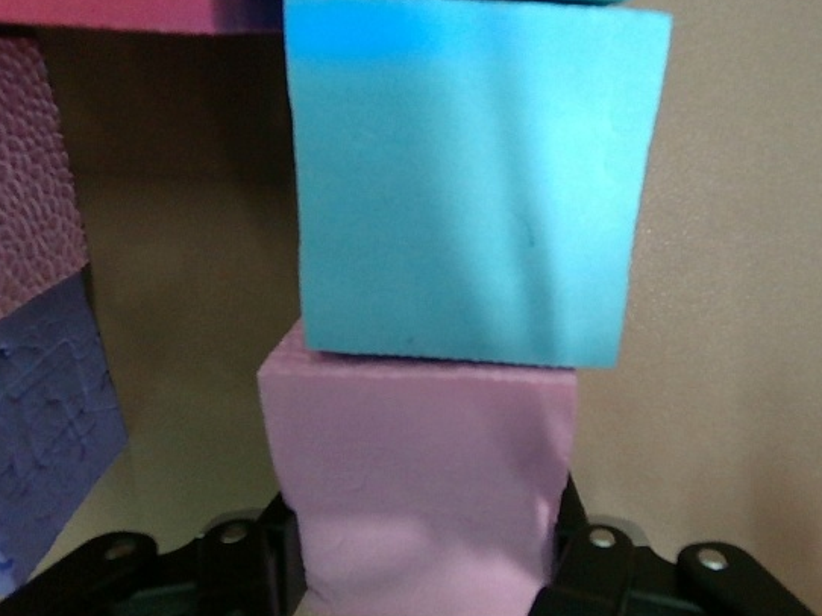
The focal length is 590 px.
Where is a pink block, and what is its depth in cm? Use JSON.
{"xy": [419, 468], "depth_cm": 11.7}
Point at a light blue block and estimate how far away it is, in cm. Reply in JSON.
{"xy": [473, 134], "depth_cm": 9.3}
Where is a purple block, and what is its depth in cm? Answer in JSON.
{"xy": [55, 434], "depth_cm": 15.2}
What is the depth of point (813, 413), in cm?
17.8
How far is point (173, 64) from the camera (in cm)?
14.5
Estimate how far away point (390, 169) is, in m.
0.096
